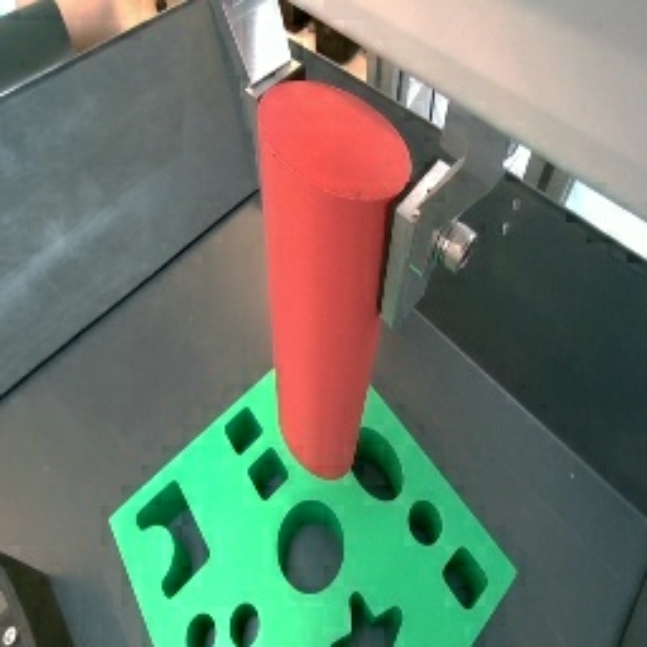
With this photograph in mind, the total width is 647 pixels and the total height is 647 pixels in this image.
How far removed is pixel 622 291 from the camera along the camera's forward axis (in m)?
0.300

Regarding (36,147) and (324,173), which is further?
(36,147)

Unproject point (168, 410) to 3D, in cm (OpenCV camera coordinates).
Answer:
(-15.9, 7.0, 42.1)

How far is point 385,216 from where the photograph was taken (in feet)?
0.365

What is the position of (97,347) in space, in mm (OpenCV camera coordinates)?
(-258, 21, 461)

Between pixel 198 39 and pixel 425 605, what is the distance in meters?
0.561

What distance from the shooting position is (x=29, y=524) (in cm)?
37.0

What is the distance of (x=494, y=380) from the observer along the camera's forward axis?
0.421 meters

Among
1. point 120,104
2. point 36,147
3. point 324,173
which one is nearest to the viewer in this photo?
point 324,173

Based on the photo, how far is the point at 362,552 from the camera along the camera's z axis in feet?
0.991

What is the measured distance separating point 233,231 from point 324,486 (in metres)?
0.315

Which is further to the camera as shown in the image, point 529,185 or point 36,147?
point 36,147

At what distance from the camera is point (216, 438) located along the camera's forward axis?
1.146 ft

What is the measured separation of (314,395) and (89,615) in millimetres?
309

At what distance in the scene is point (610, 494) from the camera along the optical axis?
36.3cm

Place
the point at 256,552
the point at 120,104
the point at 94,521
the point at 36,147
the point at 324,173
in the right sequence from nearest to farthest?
the point at 324,173, the point at 256,552, the point at 94,521, the point at 36,147, the point at 120,104

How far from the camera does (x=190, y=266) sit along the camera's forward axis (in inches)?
20.22

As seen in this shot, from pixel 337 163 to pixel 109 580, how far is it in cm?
36.5

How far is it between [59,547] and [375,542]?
29.0cm

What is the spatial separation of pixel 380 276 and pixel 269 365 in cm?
32.7

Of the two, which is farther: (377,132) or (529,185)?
(529,185)

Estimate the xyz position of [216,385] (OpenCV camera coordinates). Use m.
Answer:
(-0.110, 0.051, 0.433)

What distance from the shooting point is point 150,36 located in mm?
501
